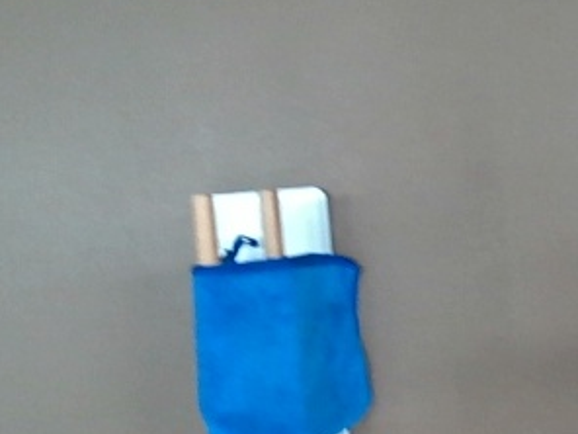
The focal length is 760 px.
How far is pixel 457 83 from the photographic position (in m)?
0.640

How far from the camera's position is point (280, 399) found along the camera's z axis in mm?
546

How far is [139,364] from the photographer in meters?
0.685

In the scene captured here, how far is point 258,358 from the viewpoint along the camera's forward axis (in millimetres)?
543

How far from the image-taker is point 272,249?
0.559m

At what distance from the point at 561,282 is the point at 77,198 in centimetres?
42.2

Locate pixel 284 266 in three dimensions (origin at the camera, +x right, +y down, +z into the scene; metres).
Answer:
(-0.003, 0.036, 0.550)

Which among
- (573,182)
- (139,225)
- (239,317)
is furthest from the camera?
(139,225)

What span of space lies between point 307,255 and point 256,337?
0.275ft

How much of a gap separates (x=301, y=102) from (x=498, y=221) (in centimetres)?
19.6

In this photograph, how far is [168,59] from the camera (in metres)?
0.679

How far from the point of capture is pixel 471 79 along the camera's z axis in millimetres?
638

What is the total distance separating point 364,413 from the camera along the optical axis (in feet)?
2.076

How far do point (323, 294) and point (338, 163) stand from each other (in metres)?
0.125

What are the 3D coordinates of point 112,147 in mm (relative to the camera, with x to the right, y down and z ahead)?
(-146, -57, 688)

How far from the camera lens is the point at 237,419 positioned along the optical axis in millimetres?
537

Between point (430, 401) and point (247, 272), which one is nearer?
point (247, 272)

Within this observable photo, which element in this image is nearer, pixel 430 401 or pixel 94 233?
pixel 430 401

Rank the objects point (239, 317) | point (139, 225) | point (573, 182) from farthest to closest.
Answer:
point (139, 225), point (573, 182), point (239, 317)

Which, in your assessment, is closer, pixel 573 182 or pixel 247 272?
pixel 247 272

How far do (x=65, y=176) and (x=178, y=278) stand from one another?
0.128 meters

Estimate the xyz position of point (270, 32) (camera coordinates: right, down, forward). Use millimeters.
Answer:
(-13, -153, 665)

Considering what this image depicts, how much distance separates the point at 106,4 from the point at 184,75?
8.6cm
